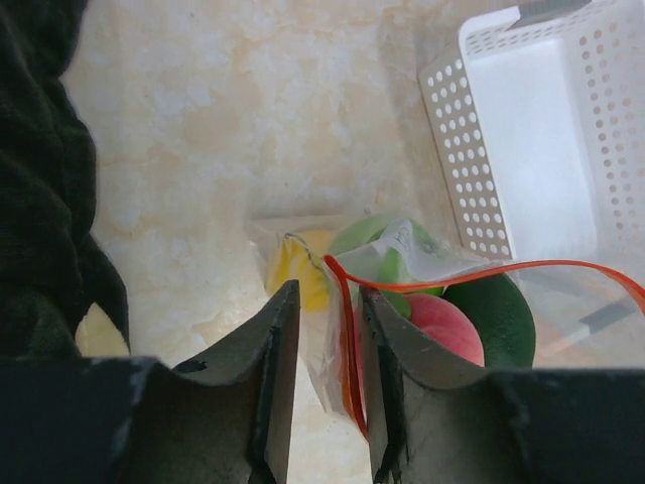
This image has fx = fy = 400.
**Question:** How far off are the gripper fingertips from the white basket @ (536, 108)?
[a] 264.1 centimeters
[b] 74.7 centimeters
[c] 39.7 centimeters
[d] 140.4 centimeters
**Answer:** [c]

